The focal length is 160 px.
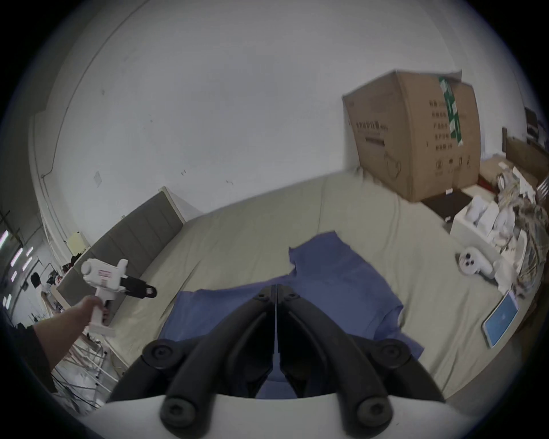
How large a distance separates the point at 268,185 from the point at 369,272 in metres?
0.932

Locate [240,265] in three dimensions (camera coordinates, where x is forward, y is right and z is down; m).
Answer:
(0.557, -0.122, 0.163)

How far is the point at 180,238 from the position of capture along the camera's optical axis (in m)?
1.039

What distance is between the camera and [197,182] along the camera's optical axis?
46.19 inches

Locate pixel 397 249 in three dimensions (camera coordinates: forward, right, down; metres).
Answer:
(0.363, 0.343, 0.082)

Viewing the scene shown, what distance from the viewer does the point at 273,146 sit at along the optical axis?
3.296 feet

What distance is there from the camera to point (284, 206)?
84.4 cm

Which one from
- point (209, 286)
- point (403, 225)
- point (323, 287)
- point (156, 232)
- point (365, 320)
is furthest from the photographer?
point (156, 232)

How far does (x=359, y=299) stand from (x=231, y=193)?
43.72 inches

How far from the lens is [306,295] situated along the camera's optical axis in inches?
14.24

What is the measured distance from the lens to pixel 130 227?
0.806 m

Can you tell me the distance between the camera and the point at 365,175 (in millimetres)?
832

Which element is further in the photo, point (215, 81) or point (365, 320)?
point (215, 81)

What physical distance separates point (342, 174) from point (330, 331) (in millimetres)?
1051

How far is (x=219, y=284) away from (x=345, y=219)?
50.8cm

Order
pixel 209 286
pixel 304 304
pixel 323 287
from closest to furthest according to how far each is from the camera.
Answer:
pixel 304 304, pixel 323 287, pixel 209 286

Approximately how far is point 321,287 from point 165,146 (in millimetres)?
1407

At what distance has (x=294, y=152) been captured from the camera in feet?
3.326

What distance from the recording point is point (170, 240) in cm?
112.3

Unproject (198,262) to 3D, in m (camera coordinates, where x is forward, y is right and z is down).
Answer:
(0.670, -0.346, 0.195)

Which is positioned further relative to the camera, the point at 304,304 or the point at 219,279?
the point at 219,279

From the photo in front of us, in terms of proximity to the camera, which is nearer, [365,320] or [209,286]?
[365,320]

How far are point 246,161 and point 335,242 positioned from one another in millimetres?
852
